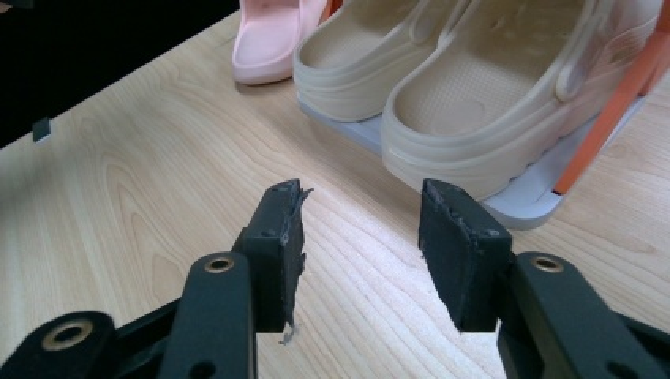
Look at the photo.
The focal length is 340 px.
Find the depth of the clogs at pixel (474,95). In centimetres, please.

The distance between the lens and the clogs at pixel (474,95) is 23.0cm.

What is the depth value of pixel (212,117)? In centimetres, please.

From the viewpoint of this photo, pixel (212,117) is 36.1cm away.

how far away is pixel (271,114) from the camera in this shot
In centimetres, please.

Pixel (271,114) lies at roughly 34.1cm from the camera.

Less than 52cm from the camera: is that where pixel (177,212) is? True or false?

true

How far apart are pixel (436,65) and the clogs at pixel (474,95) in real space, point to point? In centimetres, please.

The actual distance between pixel (436,65) and the clogs at pixel (474,95) is close to 3.3cm.

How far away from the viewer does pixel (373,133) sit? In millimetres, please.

In this image, the depth of pixel (373,133) is roughly 278mm.

